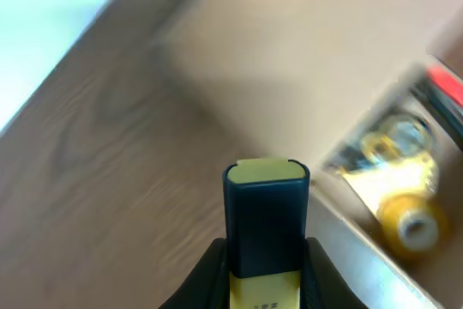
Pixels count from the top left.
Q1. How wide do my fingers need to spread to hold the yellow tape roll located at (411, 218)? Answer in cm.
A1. The yellow tape roll located at (411, 218) has a width of 5.9 cm.

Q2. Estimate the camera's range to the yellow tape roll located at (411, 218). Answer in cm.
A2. The distance between the lens and the yellow tape roll located at (411, 218) is 25.9 cm.

